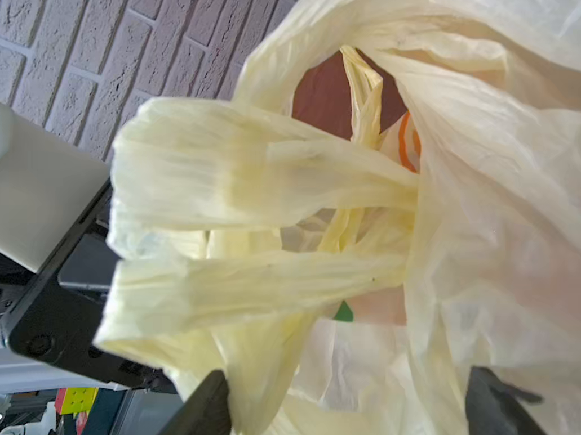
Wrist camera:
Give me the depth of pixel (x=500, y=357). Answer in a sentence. The z-distance from the camera to pixel (x=500, y=357) is 9.4 cm.
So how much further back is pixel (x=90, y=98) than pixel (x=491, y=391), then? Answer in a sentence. Relative to the camera, pixel (x=90, y=98) is deeper than pixel (x=491, y=391) by 57.8 cm.
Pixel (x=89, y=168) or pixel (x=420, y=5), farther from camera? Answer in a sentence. Of the pair pixel (x=89, y=168) and pixel (x=420, y=5), the one farther out is pixel (x=89, y=168).
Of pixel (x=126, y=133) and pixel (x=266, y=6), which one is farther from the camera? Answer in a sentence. Ranking pixel (x=266, y=6) and pixel (x=126, y=133) by depth, the farther comes out as pixel (x=266, y=6).
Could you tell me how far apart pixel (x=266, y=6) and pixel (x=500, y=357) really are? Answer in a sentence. Pixel (x=266, y=6) and pixel (x=500, y=357) sit about 75.7 cm from each other.
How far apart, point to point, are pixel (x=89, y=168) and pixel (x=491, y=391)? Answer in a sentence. Going straight from pixel (x=89, y=168) to pixel (x=491, y=391) covers 19.0 cm.
